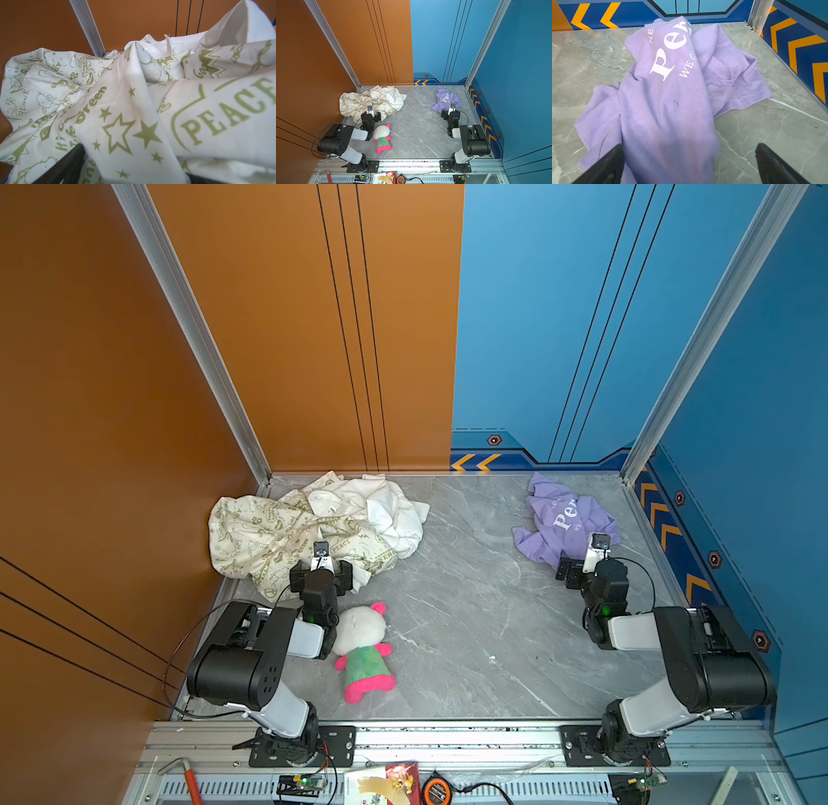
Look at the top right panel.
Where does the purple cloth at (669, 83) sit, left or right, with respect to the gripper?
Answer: Left.
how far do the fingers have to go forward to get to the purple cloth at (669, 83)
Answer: 72 mm.
